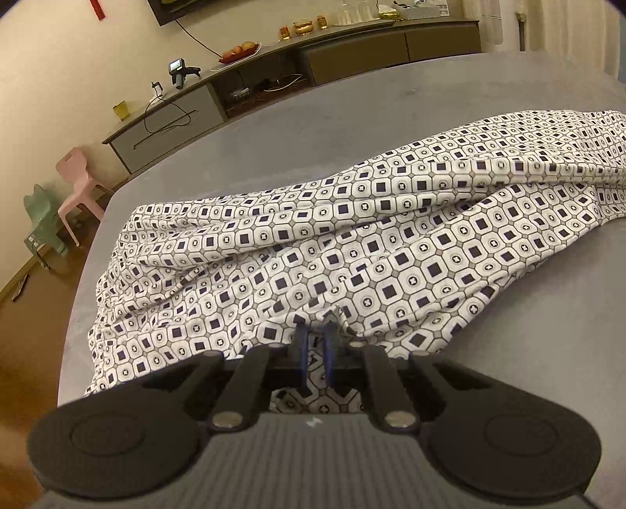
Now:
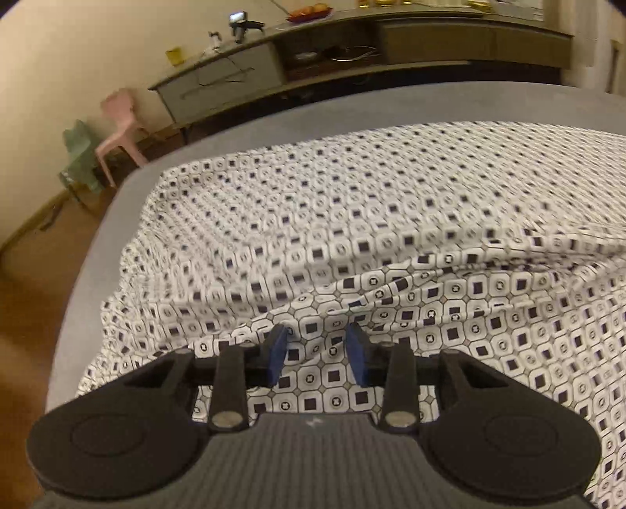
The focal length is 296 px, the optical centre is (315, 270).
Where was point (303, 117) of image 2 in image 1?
[242, 129]
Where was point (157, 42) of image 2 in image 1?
[104, 99]
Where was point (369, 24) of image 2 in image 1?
[293, 52]
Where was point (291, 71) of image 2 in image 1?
[229, 108]
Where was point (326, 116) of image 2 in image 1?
[261, 125]
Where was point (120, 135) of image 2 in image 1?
[79, 194]
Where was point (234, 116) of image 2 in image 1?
hidden
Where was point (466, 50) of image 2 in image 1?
[386, 58]
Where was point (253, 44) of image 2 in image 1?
[193, 87]
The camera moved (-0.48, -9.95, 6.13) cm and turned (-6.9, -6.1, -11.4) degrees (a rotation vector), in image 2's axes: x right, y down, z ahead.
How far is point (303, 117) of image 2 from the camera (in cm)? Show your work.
In image 1: (242, 129)
Lens distortion: too large to triangulate
Depth by eye ~ 36.9 cm
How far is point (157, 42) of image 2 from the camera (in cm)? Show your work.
In image 1: (104, 99)
Lens distortion: too large to triangulate
Depth by eye ~ 115.3 cm
